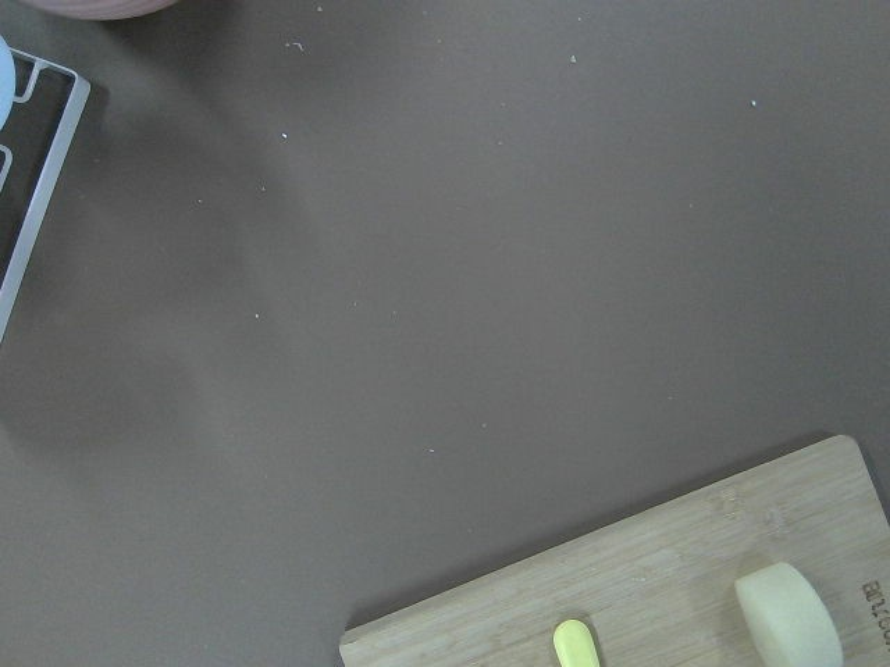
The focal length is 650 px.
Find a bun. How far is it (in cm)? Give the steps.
Position in the image: (787, 614)
Opposite edges: (752, 636), (826, 608)
Apparent size = √((826 − 752)² + (636 − 608)²) = 79 px
True size ≈ 4.2 cm
Distance from the camera = focal length × true size ÷ apparent size = 650 × 4.2 ÷ 79 = 34.6 cm
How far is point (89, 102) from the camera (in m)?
0.394
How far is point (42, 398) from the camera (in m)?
0.394
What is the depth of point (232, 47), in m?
0.394
